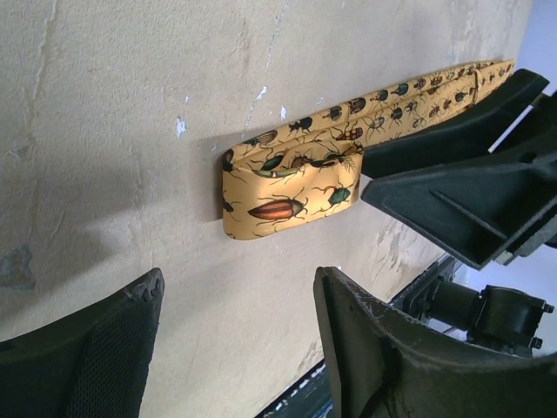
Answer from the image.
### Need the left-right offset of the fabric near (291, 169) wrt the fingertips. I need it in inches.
right by 0.8in

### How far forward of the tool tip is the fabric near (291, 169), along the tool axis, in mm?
58mm

